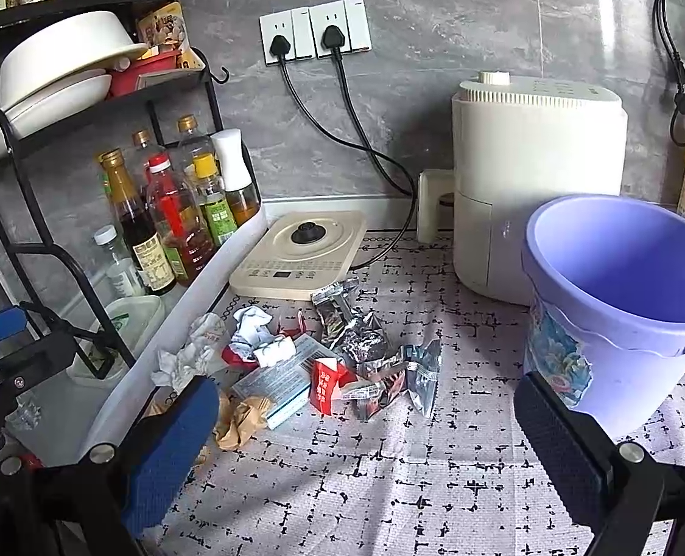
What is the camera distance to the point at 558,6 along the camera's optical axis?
0.37 metres

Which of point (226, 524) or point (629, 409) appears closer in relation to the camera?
point (629, 409)

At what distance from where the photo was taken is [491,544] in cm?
21.8

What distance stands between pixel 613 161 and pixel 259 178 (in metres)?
0.59

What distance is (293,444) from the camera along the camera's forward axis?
333mm

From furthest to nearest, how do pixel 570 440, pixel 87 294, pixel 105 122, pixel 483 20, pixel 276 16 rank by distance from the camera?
pixel 105 122, pixel 276 16, pixel 483 20, pixel 87 294, pixel 570 440

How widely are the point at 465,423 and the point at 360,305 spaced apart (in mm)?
219

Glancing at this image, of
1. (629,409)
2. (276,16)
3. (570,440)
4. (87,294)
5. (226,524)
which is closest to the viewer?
(570,440)

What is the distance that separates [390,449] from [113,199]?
0.52 metres

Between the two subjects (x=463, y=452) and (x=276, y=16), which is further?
(x=276, y=16)

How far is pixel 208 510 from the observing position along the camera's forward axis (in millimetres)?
279

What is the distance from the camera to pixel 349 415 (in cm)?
35.4

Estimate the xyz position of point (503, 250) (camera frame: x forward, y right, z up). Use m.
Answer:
(0.391, 0.180, 0.030)

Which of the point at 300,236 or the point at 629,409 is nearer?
the point at 629,409

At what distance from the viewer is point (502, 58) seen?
449mm

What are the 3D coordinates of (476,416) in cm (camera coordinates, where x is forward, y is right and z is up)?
(32.2, 12.5, -13.2)

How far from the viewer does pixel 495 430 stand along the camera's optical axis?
305mm

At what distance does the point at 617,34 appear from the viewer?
357 millimetres

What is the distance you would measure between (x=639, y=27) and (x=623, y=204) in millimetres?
362

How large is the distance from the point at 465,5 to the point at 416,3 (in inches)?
2.88

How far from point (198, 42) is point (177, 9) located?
0.08m

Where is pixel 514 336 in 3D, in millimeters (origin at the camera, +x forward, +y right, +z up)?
(394, 197, -69)

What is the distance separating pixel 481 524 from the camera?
0.768ft
